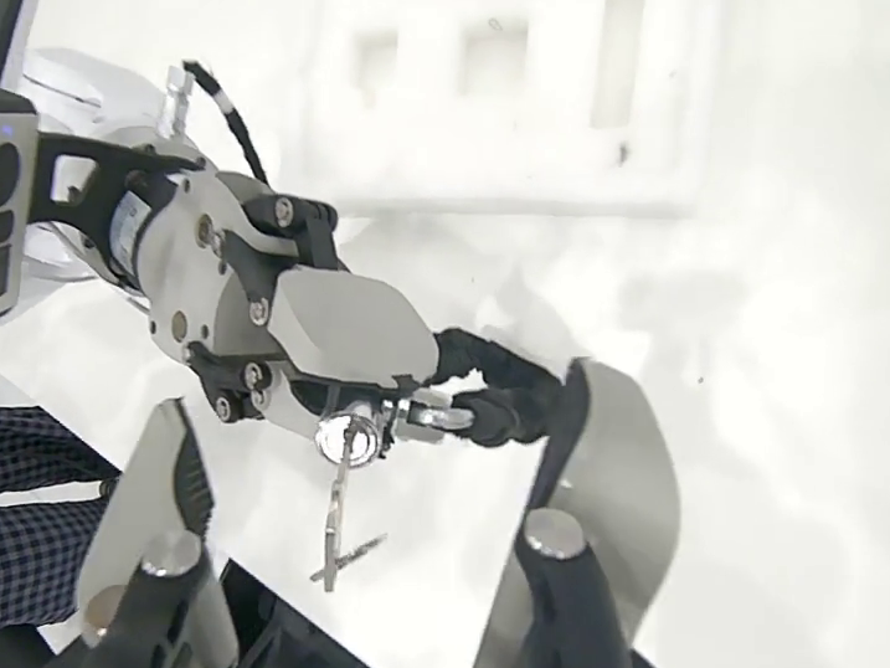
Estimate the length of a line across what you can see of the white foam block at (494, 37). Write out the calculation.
Real size ≈ 30.1 cm
Endpoints: (302, 37), (721, 39)
Size in pixels = √((721 − 302)² + (39 − 37)²) = 419 px
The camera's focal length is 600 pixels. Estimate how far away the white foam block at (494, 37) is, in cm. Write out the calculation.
Depth = focal length × real size ÷ size in pixels = 600 × 30.1 ÷ 419 = 43.1 cm
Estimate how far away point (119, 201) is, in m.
0.248
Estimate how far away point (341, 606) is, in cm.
53.2
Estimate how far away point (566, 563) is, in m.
0.083
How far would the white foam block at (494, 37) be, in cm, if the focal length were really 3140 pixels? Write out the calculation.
Depth = focal length × real size ÷ size in pixels = 3140 × 30.1 ÷ 419 = 225.6 cm
